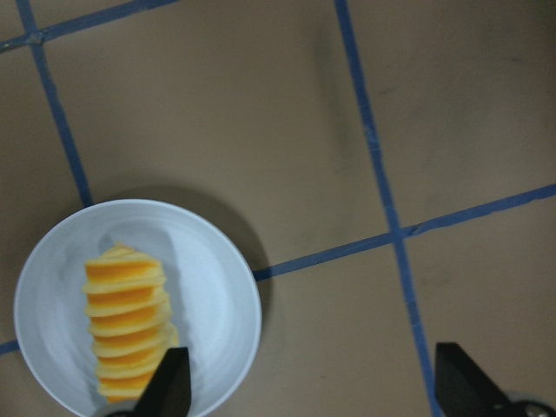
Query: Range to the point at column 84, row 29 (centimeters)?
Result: 32.0 cm.
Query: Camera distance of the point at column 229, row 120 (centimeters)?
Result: 33.3 cm.
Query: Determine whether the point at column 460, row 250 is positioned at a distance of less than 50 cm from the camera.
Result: Yes.
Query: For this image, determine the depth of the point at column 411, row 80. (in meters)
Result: 0.332 m.
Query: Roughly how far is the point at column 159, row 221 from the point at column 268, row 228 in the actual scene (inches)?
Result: 3.6 in.
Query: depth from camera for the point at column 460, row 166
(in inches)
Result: 13.5 in.
